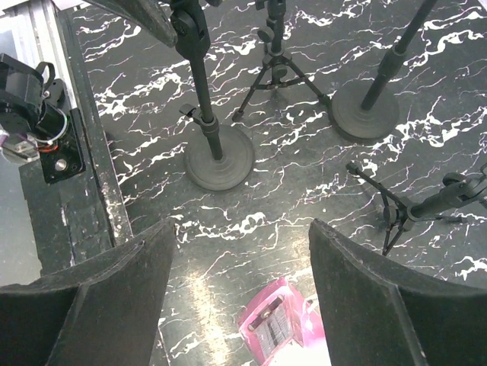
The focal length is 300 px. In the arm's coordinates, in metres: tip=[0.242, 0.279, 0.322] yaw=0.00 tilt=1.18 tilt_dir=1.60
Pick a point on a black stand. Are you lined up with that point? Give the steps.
Black stand: pixel (364, 113)
Where the gripper would land if lowered vertically: (259, 264)
Error right in the image ~ 0.169 m
Error up in the image ~ 0.224 m
Image right, in the arm's axes = (cos(yaw), sin(yaw)) = (cos(0.00), sin(0.00)) = (1.000, 0.000)
Image up, in the arm's axes = (-sin(yaw), cos(yaw)) = (0.000, 1.000)
Move = error right * image right + error up * image up = 0.169 * (1.000, 0.000) + 0.224 * (0.000, 1.000) = (0.169, 0.224) m
Goal = tip + move = (0.242, 0.279) + (0.169, 0.224) = (0.411, 0.503) m
Distance to move = sqrt(0.169**2 + 0.224**2) = 0.281 m
Lined up (within 0.02 m)? 0.281 >= 0.02, so no
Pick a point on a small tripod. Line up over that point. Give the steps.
Small tripod: pixel (462, 191)
Where the gripper would land if lowered vertically: (259, 264)
Error right in the image ~ 0.182 m
Error up in the image ~ 0.047 m
Image right, in the arm's axes = (cos(yaw), sin(yaw)) = (cos(0.00), sin(0.00)) = (1.000, 0.000)
Image up, in the arm's axes = (-sin(yaw), cos(yaw)) = (0.000, 1.000)
Move = error right * image right + error up * image up = 0.182 * (1.000, 0.000) + 0.047 * (0.000, 1.000) = (0.182, 0.047) m
Goal = tip + move = (0.242, 0.279) + (0.182, 0.047) = (0.424, 0.326) m
Distance to move = sqrt(0.182**2 + 0.047**2) = 0.188 m
Lined up before moving (within 0.02 m)? 0.188 >= 0.02, so no
